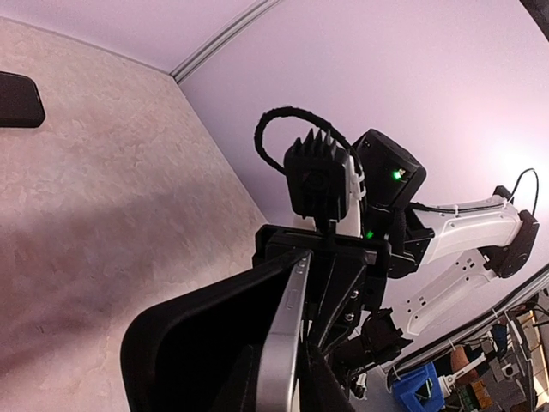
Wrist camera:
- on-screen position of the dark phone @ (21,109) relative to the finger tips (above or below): Above.
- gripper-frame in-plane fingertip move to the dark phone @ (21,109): 0.258 metres to the left; 0.079 metres up.
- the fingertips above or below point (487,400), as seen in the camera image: Above.
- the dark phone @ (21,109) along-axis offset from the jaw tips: 0.181 metres.
